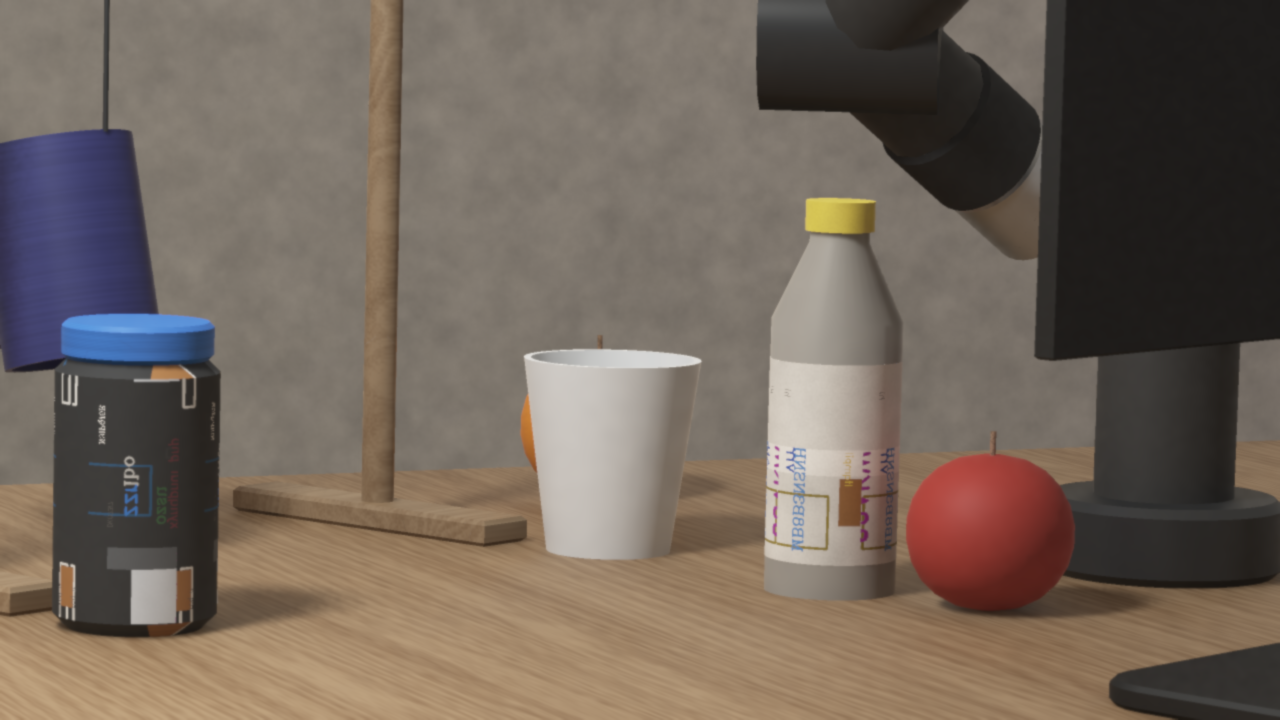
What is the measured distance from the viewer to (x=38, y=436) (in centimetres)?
504.0

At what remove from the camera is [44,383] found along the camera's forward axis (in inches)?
198.24

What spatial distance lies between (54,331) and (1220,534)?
20.38 inches

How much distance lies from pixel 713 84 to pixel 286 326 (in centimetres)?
59.1

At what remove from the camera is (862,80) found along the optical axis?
216.7cm

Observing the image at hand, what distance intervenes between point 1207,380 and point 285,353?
3.248 m

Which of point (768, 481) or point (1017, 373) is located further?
point (1017, 373)

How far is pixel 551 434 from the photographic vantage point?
1954 mm

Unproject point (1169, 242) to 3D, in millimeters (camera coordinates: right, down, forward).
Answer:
(182, -40, 1487)

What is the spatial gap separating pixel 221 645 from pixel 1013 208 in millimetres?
684

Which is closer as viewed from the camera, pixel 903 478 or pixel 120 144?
pixel 120 144

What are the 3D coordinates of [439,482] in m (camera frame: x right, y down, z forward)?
(-0.102, 0.062, 2.203)

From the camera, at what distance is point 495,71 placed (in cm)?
513.1

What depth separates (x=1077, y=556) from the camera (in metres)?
1.926

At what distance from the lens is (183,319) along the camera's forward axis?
1740 millimetres

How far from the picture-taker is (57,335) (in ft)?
6.131
